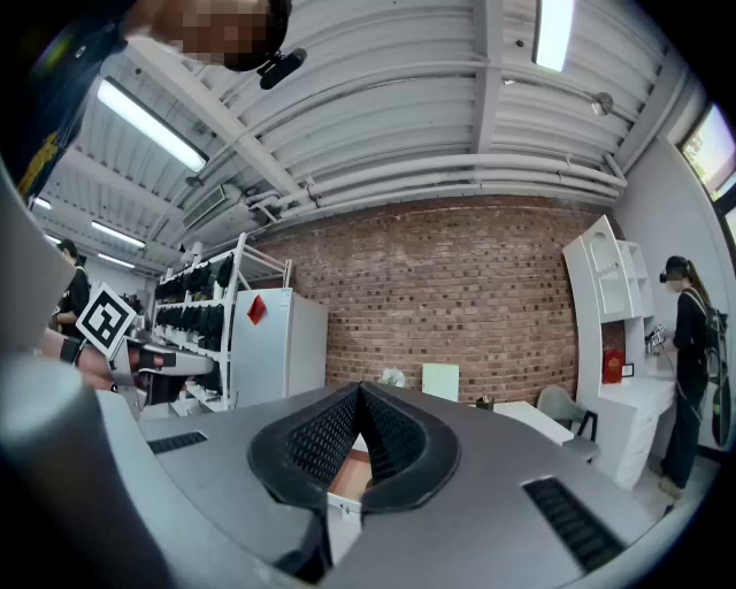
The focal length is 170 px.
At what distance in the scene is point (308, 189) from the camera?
1359 millimetres

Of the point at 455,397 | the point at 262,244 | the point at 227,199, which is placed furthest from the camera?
the point at 262,244

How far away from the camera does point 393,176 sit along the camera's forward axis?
4.750ft

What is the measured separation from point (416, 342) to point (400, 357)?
6.62 inches

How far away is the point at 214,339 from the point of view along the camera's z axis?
109.1cm

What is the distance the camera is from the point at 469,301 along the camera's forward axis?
1211mm

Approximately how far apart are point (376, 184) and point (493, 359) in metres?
1.681

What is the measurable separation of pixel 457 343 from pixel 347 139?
6.246 feet

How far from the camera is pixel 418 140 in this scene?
1.214 m

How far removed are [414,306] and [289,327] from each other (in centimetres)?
90.7

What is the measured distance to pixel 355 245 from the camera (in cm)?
159.6

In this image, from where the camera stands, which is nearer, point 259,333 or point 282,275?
point 259,333

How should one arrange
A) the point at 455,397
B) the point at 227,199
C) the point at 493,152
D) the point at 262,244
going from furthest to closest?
1. the point at 262,244
2. the point at 227,199
3. the point at 493,152
4. the point at 455,397

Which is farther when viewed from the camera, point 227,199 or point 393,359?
point 227,199

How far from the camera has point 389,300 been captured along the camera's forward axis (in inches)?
55.01

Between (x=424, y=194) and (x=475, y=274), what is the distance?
2.842 ft

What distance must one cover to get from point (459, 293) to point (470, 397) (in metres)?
0.784

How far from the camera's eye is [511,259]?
1165mm

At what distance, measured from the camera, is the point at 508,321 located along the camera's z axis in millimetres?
1090

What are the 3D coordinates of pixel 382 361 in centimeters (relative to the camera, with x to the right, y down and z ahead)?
(12.1, 51.9, 131.4)

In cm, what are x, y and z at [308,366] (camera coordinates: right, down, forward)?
(-40.6, 49.6, 114.0)

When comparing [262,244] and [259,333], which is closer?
[259,333]

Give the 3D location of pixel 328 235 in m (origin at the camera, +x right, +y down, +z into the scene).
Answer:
(-0.396, -0.620, 1.720)
